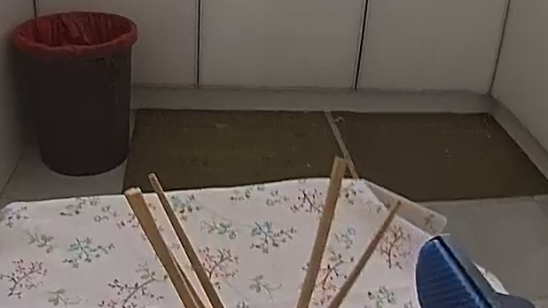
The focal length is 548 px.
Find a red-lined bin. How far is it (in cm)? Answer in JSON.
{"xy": [76, 105], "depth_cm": 108.5}
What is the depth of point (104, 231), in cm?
60.0
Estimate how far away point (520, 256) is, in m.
0.904
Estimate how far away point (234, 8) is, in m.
1.284
